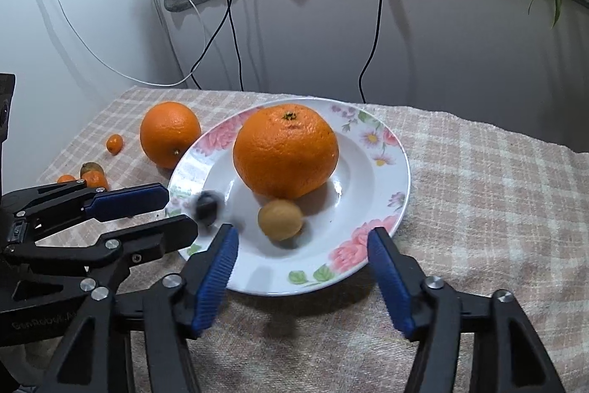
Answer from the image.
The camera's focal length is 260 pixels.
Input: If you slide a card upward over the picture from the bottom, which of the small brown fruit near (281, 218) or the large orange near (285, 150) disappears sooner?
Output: the small brown fruit
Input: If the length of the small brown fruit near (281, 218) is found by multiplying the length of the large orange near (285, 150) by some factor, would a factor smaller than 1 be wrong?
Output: no
